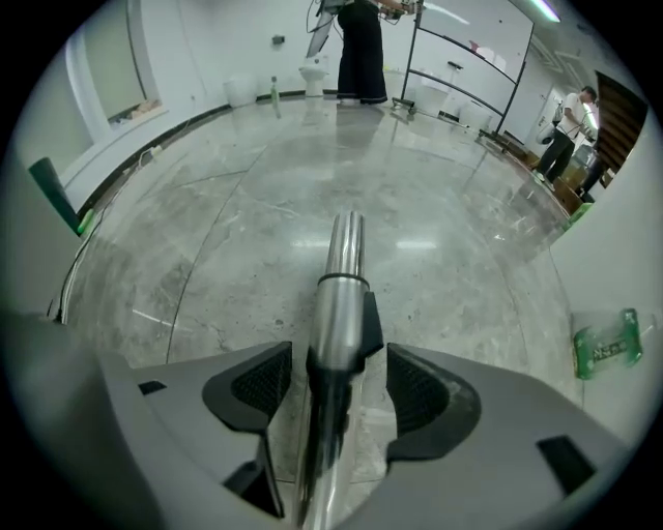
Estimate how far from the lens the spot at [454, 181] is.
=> 0.300 m
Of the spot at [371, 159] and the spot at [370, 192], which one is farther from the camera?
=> the spot at [371, 159]
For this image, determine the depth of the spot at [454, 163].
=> 0.357 m
